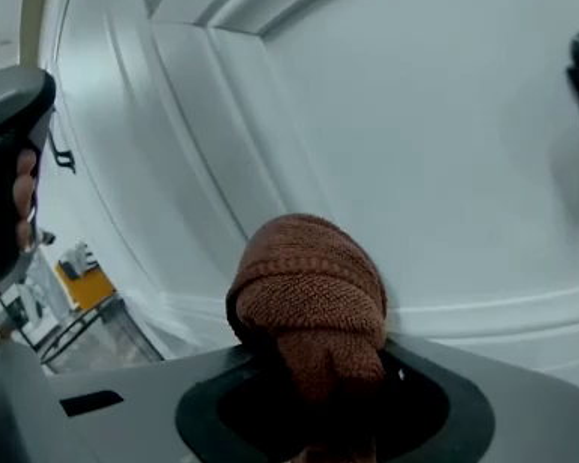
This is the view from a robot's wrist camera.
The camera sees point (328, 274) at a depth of 3.2 in.
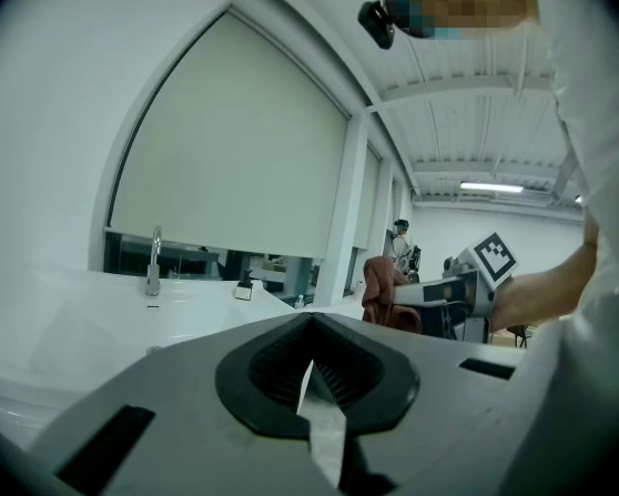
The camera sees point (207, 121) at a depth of 26.3 in.
